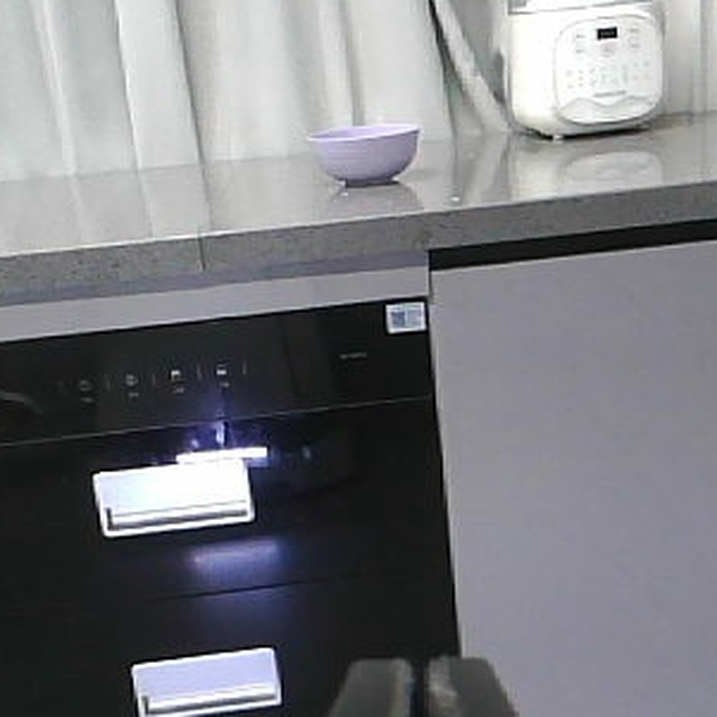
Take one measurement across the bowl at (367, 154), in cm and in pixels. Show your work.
Physical span ≈ 11.5 cm
Edge pixels: (318, 154), (413, 154)
Apparent span = 413 - 318 = 95 px
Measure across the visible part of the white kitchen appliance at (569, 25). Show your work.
Physical span ≈ 19.3 cm
Edge pixels: (512, 26), (662, 24)
Apparent span = √((662 - 512)² + (26 - 24)²) = 150 px
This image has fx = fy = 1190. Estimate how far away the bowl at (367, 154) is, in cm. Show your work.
Distance = focal length · physical span / apparent span = 1190 · 11.5 / 95 = 144.1 cm
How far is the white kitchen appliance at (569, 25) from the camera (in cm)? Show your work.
Distance = focal length · physical span / apparent span = 1190 · 19.3 / 150 = 153.1 cm
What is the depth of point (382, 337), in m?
1.25
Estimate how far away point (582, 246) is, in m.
1.23
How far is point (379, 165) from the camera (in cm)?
143.1
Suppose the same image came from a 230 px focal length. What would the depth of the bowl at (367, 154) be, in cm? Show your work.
Distance = focal length · physical span / apparent span = 230 · 11.5 / 95 = 27.8 cm
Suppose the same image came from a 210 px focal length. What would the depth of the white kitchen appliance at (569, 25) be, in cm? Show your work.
Distance = focal length · physical span / apparent span = 210 · 19.3 / 150 = 27.0 cm
